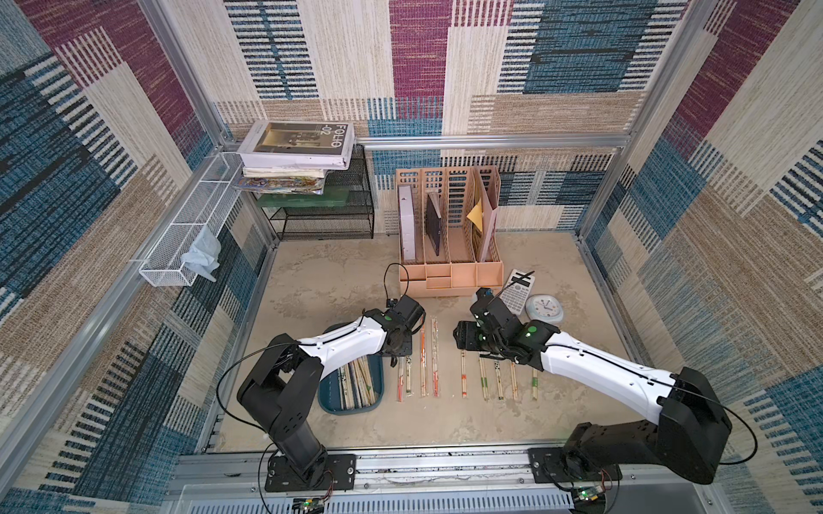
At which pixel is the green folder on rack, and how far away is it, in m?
(333, 196), 1.036 m
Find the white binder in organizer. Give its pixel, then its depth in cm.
(406, 204), 103.9 cm
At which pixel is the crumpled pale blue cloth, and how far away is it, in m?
(203, 257), 0.676 m
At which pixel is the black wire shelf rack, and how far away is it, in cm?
(355, 221), 122.2 cm
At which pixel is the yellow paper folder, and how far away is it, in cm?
(475, 215), 91.8 cm
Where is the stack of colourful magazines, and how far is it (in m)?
(259, 180), 0.839 m
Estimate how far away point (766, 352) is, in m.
0.62
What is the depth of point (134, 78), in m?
0.67
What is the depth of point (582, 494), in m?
0.73
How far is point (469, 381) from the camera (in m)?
0.89
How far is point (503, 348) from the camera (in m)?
0.62
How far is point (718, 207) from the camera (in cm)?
70.8
